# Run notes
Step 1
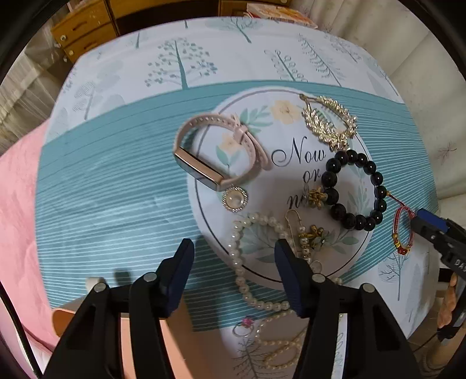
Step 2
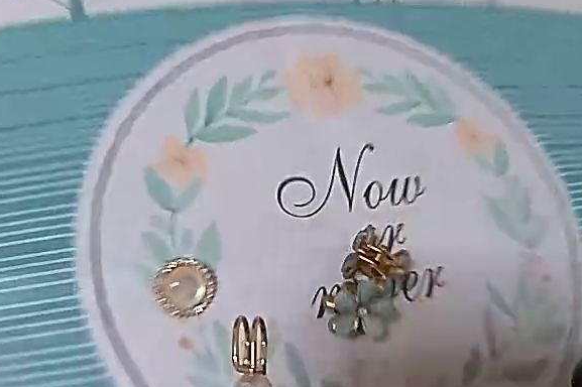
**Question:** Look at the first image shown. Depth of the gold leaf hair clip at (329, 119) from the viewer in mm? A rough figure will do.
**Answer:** Somewhere near 167 mm.

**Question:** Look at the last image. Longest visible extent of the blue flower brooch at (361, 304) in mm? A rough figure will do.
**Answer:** Best guess, 36 mm.

